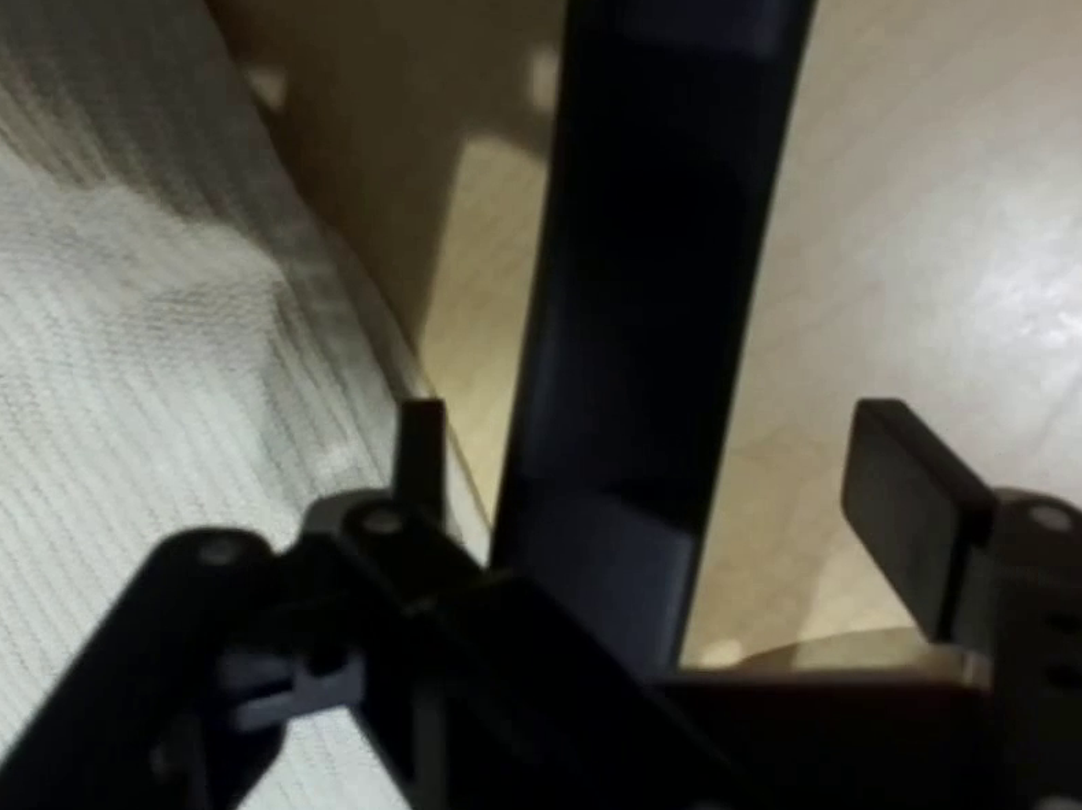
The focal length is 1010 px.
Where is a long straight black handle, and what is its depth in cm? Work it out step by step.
Pixel: (628, 524)
Endpoints: (535, 285), (743, 328)
Apparent size = sqrt((743 - 535)^2 + (328 - 285)^2) = 212 px
Actual size: about 3.1 cm
Distance = focal length * actual size / apparent size = 1010 * 3.1 / 212 = 14.8 cm
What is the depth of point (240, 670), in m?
0.107
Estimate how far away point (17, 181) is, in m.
0.217
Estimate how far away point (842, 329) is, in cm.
21.2
